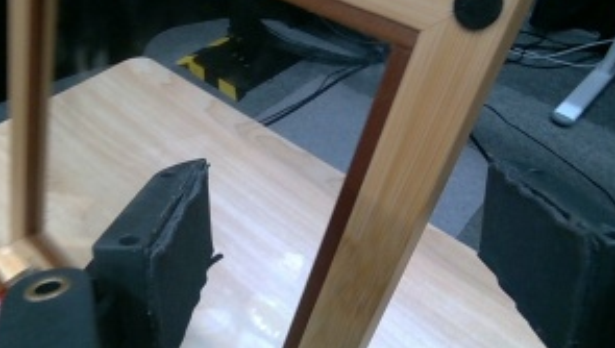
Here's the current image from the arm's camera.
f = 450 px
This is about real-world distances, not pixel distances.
Measure how far point (478, 338) and point (34, 80) are from each other. It comes to 12.7 inches.
Need the farther of point (34, 80) and point (478, 338) from the camera. It's point (478, 338).
Point (476, 101) is how far from the camera? I'd estimate 4.1 inches.
Which of point (447, 332) and point (48, 199) is at the front, depth-wise? Point (48, 199), it seems.
Given point (595, 84) and point (332, 255), return the one closer to the camera. Point (332, 255) is closest.
